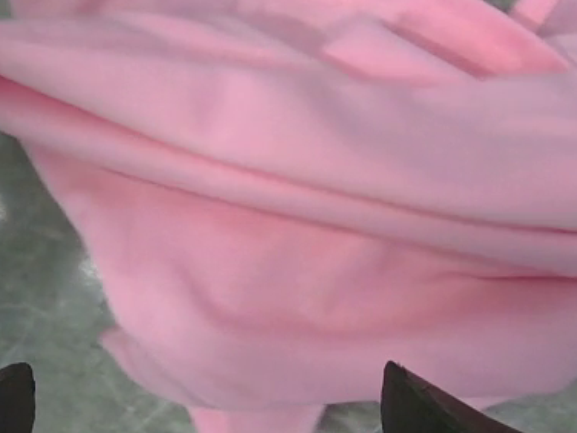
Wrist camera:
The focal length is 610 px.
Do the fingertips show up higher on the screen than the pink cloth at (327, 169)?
No.

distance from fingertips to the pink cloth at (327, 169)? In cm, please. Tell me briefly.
Around 9.2 centimetres to the pink cloth.

